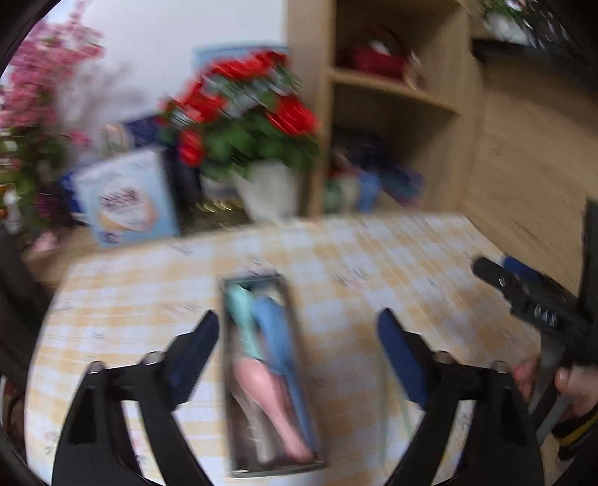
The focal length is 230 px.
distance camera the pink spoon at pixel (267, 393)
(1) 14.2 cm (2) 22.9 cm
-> (2)
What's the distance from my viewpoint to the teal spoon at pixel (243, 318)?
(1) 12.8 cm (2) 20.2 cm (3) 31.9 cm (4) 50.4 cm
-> (3)
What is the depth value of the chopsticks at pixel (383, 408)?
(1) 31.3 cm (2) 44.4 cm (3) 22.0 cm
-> (3)
